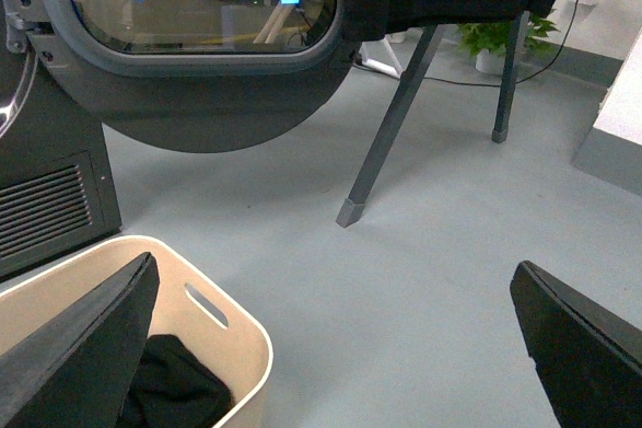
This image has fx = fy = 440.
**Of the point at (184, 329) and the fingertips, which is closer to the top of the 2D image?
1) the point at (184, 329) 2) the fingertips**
2

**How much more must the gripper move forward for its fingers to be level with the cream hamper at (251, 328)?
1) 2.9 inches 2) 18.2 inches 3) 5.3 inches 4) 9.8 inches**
4

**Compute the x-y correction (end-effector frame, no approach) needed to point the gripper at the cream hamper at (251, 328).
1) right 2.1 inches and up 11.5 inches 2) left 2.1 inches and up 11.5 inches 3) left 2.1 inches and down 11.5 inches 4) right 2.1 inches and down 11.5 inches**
3

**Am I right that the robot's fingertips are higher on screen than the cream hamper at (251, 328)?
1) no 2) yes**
2

